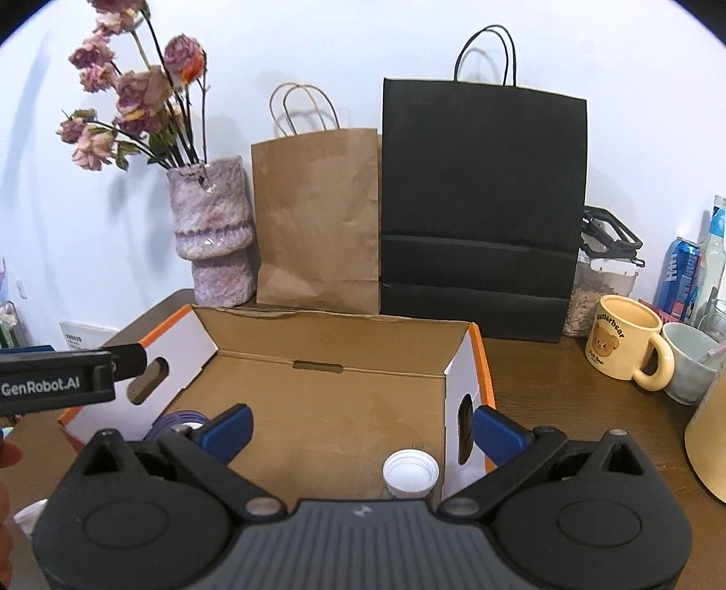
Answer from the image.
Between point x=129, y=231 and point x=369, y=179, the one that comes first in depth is point x=369, y=179.
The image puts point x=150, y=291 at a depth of 69cm.
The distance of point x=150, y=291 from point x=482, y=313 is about 72cm.
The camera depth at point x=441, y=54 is 36cm.
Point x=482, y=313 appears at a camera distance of 42cm.
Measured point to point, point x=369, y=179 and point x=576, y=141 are 27cm apart.
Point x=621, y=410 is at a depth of 28cm.
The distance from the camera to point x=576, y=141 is 29cm.
